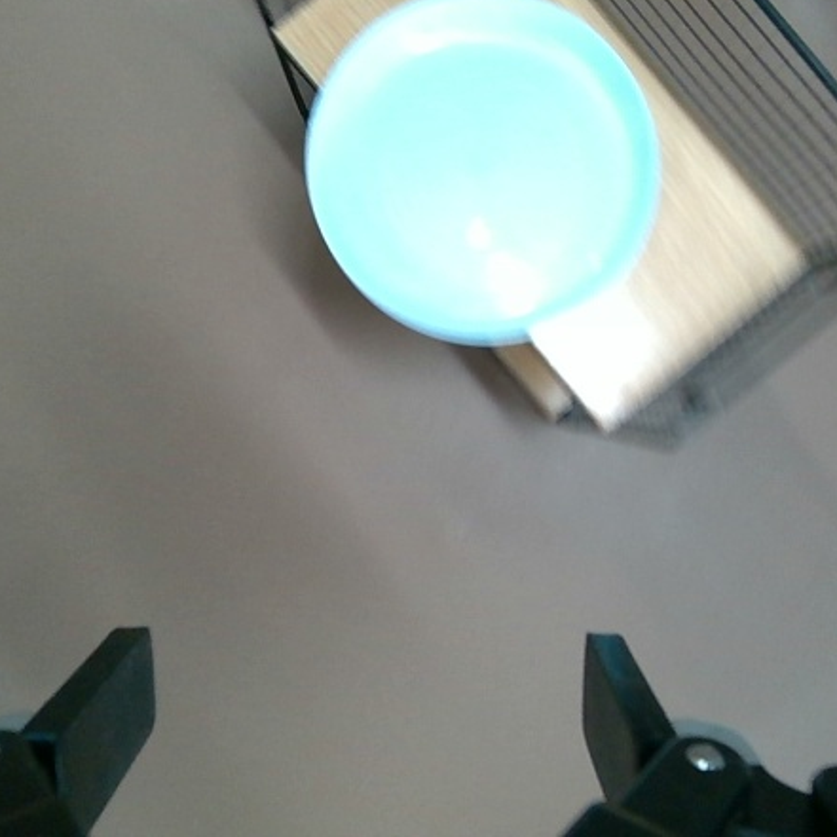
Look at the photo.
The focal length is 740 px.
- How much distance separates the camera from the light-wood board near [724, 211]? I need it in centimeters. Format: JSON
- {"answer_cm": 41.2}
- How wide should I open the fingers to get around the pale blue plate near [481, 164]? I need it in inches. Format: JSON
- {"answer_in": 7.2}
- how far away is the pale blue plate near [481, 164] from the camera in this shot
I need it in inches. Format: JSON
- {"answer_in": 15.3}
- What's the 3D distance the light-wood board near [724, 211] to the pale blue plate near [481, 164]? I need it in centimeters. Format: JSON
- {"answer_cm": 14.2}
